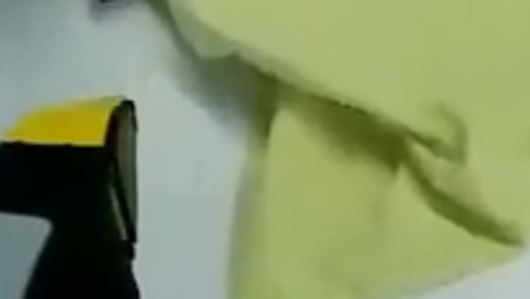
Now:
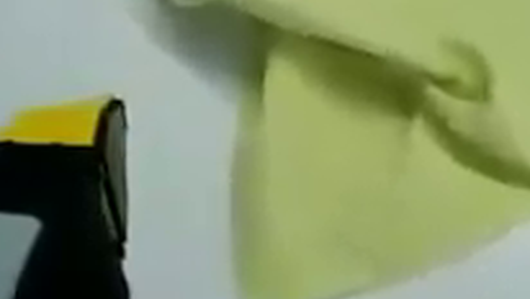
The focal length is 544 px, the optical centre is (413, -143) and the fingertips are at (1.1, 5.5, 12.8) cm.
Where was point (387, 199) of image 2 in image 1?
[368, 238]
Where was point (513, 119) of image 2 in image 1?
[483, 179]
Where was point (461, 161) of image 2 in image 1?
[436, 210]
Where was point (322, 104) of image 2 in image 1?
[319, 150]
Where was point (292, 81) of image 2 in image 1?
[294, 128]
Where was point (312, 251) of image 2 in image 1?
[299, 275]
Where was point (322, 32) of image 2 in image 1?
[323, 91]
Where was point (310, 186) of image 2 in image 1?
[302, 219]
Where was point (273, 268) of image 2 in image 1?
[264, 287]
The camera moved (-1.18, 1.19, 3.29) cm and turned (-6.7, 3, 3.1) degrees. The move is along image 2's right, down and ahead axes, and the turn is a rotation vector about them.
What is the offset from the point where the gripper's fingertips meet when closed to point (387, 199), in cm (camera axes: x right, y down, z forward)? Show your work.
Match in image 1: (368, 238)
Lens distortion: too large to triangulate
Depth ≈ 17.6 cm
Right of the camera ≈ -1.0 cm
Down from the camera ≈ 12.9 cm
From the fingertips = (right, down, depth) - fingertips = (-1.0, 12.9, 17.6) - (1.1, 5.5, 12.8) = (-2.1, 7.4, 4.8) cm
Between the fingers? no
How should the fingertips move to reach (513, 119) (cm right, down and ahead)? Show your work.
Match in image 1: (483, 179)
Lens distortion: significant, but it mostly cancels in the depth
With the camera's turn undone = (483, 179) rotated by (6.7, -3, -3.1) degrees = (466, 94)
Shift in x = 466 - 513 = -47 px
Pixels from centre = 466 - 413 = 53 px
Depth = (focal length * move right - pixels from centre * move ahead) / shift = (544 * (-1.18) - 53 * 3.29) / (-47) = (-641.92 - 174.37) / (-47) = -816.29 / (-47) = 17.4 cm
Right of the camera ≈ 3.5 cm
Down from the camera ≈ 9.2 cm
From the fingertips = (right, down, depth) - fingertips = (3.5, 9.2, 17.4) - (1.1, 5.5, 12.8) = (2.4, 3.7, 4.6) cm
Between the fingers? no
